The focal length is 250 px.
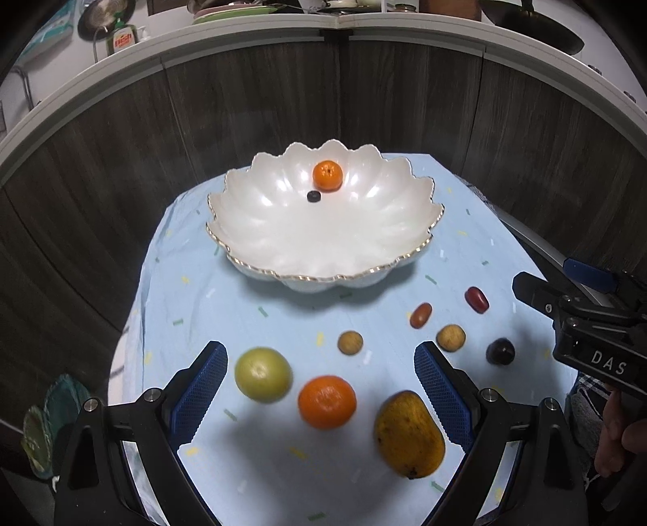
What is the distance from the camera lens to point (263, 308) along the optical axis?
0.847 ft

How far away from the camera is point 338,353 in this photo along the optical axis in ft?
0.734

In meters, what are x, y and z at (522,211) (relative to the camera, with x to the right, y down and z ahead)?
(0.425, -0.134, 0.383)

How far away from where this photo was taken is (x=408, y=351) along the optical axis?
21.9 centimetres

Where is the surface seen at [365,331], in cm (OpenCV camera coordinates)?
(4.4, 5.5, 23.7)

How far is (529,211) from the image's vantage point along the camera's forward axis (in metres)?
0.369

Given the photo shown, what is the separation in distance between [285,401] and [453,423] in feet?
0.527

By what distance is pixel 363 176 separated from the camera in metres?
0.366

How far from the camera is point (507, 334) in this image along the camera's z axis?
0.697ft

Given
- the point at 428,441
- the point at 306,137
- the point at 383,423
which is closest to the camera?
the point at 428,441

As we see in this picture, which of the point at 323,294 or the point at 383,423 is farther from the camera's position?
the point at 323,294

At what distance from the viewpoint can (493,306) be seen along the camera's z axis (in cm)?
23.7

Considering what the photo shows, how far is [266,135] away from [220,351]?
56.5 centimetres

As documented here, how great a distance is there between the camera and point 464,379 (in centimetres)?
7.6

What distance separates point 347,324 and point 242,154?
475 mm

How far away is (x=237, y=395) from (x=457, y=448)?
0.203 m

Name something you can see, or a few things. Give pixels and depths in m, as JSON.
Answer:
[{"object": "green fruit", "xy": [263, 374], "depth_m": 0.175}, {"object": "blue cloth", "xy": [243, 316], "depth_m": 0.253}]

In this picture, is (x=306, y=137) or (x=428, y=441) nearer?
(x=428, y=441)
